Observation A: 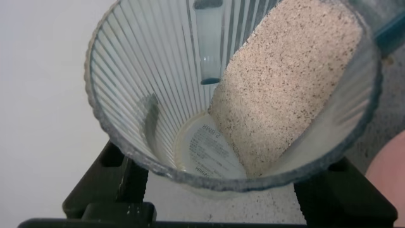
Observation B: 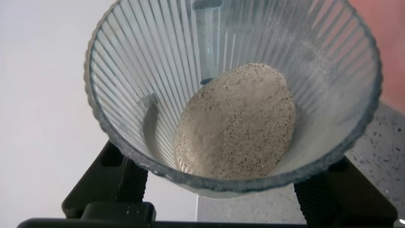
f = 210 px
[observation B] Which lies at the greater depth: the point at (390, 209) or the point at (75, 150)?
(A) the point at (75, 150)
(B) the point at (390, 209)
A

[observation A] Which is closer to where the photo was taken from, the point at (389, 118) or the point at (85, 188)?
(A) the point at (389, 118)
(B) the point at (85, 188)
B

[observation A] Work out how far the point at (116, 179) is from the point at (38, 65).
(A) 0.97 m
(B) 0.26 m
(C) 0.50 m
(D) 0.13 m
C

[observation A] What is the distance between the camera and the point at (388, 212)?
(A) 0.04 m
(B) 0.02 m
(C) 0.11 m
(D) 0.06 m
D

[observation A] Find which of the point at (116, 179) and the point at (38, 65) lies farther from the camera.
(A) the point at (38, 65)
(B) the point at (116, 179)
A

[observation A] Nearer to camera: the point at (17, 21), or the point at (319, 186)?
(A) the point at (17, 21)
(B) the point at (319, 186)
B

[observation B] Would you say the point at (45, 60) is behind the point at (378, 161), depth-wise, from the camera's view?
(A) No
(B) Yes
B

